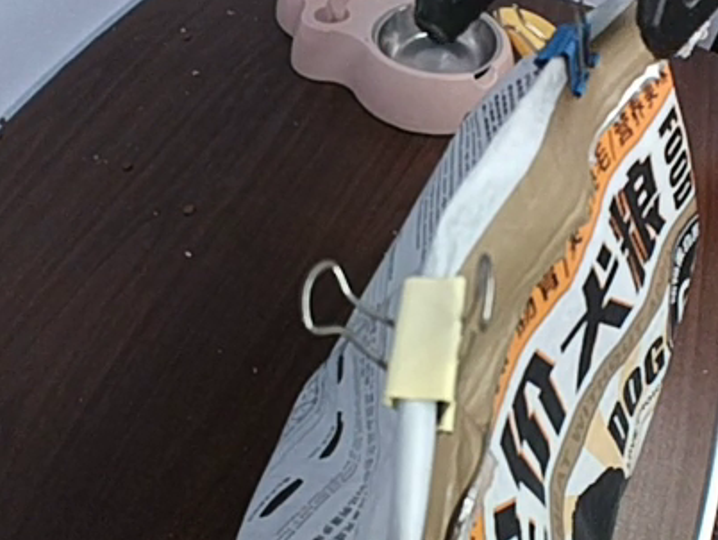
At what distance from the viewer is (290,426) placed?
23.7 centimetres

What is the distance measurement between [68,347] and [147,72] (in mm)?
314

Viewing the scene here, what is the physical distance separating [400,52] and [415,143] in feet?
0.354

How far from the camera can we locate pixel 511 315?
13.3cm

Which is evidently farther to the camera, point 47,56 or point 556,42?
point 47,56

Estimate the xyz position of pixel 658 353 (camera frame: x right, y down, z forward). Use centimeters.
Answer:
(13.2, 3.7, 24.1)

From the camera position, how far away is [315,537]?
0.139 m

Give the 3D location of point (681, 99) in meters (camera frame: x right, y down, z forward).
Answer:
(0.342, -0.183, 0.560)

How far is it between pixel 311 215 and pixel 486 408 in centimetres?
35.9

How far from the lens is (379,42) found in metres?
0.531

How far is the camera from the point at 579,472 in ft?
0.655

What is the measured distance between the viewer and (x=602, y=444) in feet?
0.702

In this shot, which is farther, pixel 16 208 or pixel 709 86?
pixel 709 86

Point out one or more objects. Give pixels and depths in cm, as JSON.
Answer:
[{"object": "cream clip", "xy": [427, 338], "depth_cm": 10.1}, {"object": "blue clip", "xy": [570, 49], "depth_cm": 16.0}]

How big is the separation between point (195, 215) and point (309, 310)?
5.14 inches

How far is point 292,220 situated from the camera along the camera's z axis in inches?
18.51

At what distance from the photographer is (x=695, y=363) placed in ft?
1.293
